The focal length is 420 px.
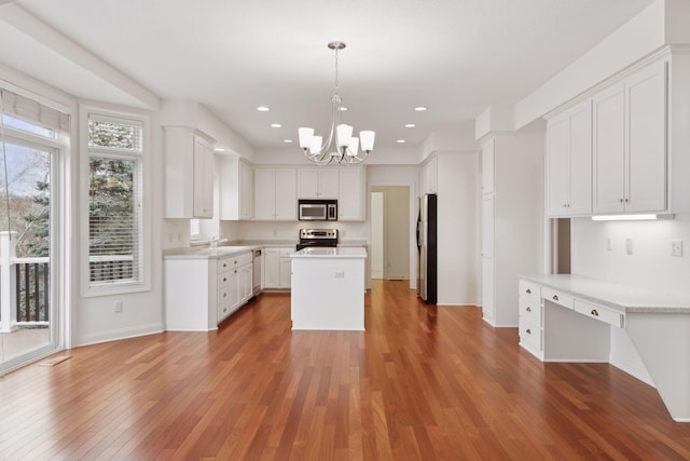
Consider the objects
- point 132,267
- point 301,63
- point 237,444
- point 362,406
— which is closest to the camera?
point 237,444

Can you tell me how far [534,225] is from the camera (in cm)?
529

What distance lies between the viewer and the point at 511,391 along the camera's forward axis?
3193 mm

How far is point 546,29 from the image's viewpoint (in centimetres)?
319

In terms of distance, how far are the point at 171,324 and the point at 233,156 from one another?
3.17 meters

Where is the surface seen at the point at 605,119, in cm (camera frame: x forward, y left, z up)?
(343, -211, 90)

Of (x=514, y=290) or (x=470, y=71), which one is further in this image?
(x=514, y=290)

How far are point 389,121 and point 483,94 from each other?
1.57 meters

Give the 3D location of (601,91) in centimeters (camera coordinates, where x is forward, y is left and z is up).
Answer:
(351, -212, 115)

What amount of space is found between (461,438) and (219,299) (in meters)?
3.68

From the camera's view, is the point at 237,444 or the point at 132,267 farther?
the point at 132,267

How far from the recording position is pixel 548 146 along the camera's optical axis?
4.41 meters

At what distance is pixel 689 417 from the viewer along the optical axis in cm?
268

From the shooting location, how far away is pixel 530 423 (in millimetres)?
2662

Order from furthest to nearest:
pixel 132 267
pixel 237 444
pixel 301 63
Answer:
pixel 132 267
pixel 301 63
pixel 237 444

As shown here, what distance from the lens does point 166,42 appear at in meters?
3.43

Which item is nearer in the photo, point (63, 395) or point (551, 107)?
point (63, 395)

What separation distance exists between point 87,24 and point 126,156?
1839 millimetres

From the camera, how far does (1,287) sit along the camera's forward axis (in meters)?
3.75

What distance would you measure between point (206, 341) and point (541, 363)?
132 inches

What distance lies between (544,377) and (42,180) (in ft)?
16.1

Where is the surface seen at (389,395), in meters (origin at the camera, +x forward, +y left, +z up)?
(3.09, -0.33, -1.20)

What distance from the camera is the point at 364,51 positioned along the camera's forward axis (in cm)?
361
